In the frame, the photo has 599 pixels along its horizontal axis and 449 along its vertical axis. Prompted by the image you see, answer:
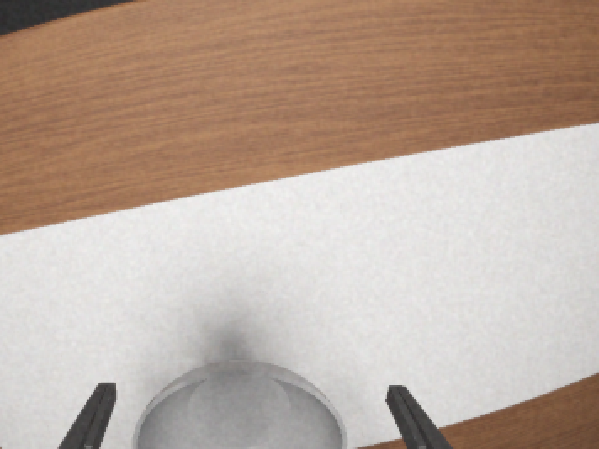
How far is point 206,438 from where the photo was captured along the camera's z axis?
292mm

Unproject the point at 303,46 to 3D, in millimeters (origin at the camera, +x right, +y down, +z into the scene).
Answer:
(4, -92, 235)

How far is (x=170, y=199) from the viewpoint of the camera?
0.249m

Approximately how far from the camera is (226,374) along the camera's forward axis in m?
0.231

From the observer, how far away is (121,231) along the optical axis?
249 millimetres

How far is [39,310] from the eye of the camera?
0.839 feet

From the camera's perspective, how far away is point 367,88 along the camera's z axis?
0.808 feet

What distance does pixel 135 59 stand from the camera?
22.5cm

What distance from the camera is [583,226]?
28.9 cm

